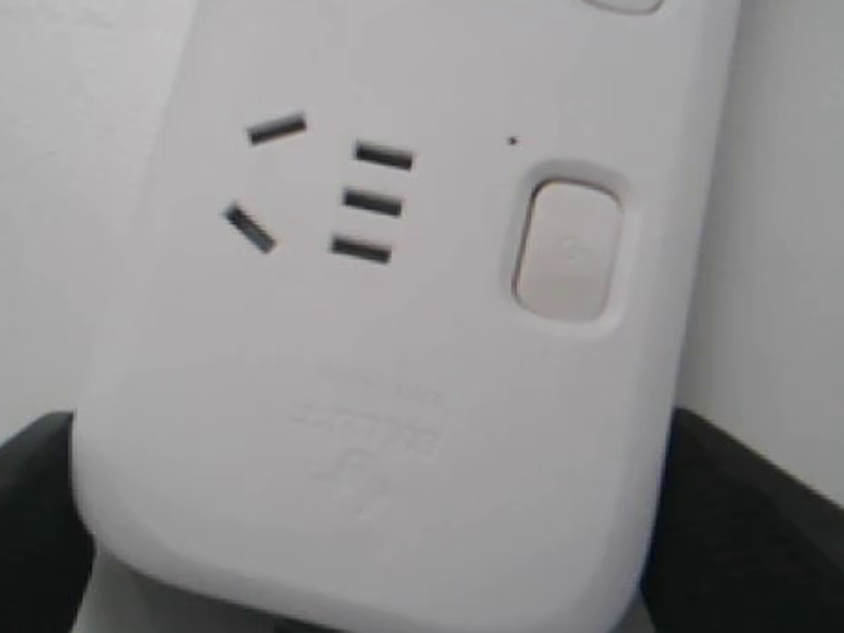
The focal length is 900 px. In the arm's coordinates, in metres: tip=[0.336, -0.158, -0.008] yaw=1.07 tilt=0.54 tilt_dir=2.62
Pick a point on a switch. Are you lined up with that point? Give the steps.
Switch: at (569, 249)
Going straight down, the gripper lands at: (371, 513)
Offset right in the picture ≈ 0.024 m
Offset up in the picture ≈ 0.033 m
Picture right, in the arm's axes = (cos(yaw), sin(yaw)) = (cos(1.07), sin(1.07)) = (0.480, 0.877)
Picture up, in the arm's axes = (-sin(yaw), cos(yaw)) = (-0.877, 0.480)
Move = offset right × picture right + offset up × picture up = 0.024 × (0.480, 0.877) + 0.033 × (-0.877, 0.480) = (-0.017, 0.037) m
Target = tip + move = (0.336, -0.158) + (-0.017, 0.037) = (0.319, -0.121) m
Length of the move = √((-0.017)² + 0.037²) = 0.041 m
Lined up (within 0.02 m)? 0.041 ≥ 0.02, so no
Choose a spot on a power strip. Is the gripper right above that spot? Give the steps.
Power strip: at (381, 332)
Going straight down, the gripper lands at: (371, 513)
Offset right in the picture ≈ 0.001 m
Offset up in the picture ≈ 0.022 m
Picture right, in the arm's axes = (cos(yaw), sin(yaw)) = (cos(1.07), sin(1.07)) = (0.480, 0.877)
Picture up, in the arm's axes = (-sin(yaw), cos(yaw)) = (-0.877, 0.480)
Move = offset right × picture right + offset up × picture up = 0.001 × (0.480, 0.877) + 0.022 × (-0.877, 0.480) = (-0.019, 0.011) m
Target = tip + move = (0.336, -0.158) + (-0.019, 0.011) = (0.317, -0.147) m
Length of the move = √((-0.019)² + 0.011²) = 0.022 m
Lined up (within 0.02 m)? 0.022 ≥ 0.02, so no
